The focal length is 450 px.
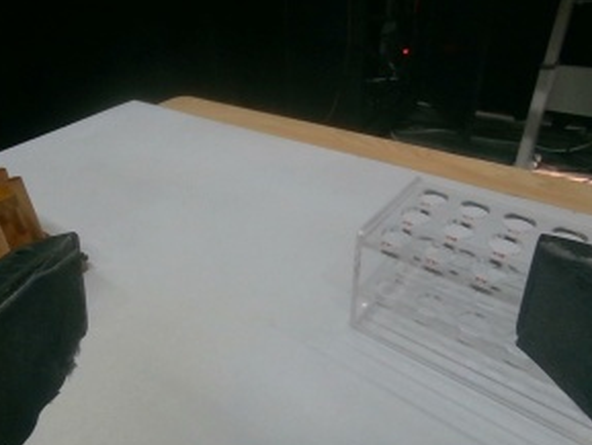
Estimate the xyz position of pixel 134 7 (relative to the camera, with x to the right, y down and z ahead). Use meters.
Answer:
(-0.486, -0.647, 1.296)

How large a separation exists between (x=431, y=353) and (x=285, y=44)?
1.48 meters

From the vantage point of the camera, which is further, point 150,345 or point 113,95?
point 113,95

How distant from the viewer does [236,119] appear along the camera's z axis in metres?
0.65

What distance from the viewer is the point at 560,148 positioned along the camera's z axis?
1.86 meters

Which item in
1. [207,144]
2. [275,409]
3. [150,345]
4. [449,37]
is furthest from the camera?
[449,37]

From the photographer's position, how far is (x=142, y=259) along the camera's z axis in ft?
1.14

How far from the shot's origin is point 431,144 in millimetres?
1958

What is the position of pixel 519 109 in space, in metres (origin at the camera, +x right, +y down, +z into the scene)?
(0.987, -0.502, 2.075)

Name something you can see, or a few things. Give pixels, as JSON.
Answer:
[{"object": "clear rack", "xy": [461, 277]}]

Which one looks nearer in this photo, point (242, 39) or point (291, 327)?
point (291, 327)

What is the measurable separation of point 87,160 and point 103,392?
339 millimetres

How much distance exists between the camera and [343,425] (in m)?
0.23

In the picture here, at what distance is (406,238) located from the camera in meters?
0.25

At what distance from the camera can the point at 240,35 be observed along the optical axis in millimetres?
1603

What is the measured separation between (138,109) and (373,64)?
145.6 cm

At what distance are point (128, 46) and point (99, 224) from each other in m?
1.11

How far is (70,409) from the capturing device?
9.37 inches
